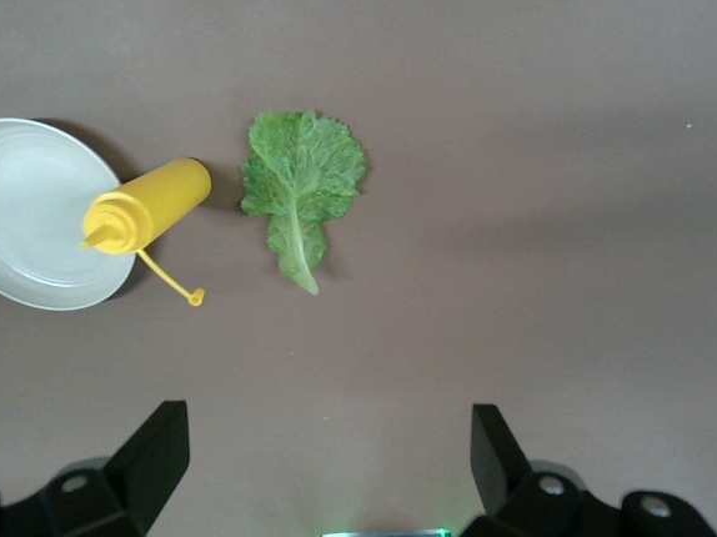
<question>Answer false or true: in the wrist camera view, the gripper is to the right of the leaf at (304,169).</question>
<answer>true</answer>
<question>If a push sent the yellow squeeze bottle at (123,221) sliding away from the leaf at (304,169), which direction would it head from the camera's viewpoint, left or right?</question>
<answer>left</answer>
